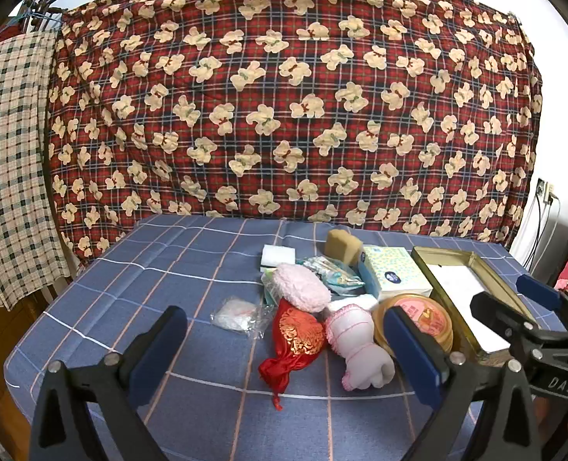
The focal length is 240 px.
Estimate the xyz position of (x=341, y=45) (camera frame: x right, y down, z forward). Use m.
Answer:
(0.136, -0.443, 0.425)

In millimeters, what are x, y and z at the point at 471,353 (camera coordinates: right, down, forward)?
(240, 153, 199)

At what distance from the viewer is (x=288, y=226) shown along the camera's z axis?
599 millimetres

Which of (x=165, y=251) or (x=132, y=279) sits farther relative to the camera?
(x=165, y=251)

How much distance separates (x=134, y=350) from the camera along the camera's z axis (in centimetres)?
6.6

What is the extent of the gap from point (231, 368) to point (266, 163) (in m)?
0.445

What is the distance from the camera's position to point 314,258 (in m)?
0.416

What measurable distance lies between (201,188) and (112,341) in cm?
44.2

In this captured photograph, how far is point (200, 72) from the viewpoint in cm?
44.5

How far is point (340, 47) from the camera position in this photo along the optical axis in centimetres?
42.7

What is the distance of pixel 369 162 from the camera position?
539 mm

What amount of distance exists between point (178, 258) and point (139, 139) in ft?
1.171

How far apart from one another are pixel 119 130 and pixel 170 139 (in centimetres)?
18.6

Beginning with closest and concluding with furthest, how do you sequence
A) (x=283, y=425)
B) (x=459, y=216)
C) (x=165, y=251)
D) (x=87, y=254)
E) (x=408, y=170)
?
(x=283, y=425) → (x=165, y=251) → (x=408, y=170) → (x=459, y=216) → (x=87, y=254)

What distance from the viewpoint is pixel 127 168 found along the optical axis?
0.584m

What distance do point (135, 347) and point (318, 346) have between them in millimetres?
226

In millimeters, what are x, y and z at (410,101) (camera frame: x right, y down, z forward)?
(306, -318, 458)

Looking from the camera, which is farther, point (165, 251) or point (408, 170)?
point (408, 170)

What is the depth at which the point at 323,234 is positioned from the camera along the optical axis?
1.877 feet

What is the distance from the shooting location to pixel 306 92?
1.528ft

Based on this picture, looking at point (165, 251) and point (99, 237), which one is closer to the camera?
point (165, 251)

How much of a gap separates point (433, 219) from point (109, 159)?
101.3 cm

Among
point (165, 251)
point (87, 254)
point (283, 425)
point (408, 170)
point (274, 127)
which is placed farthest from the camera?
point (87, 254)
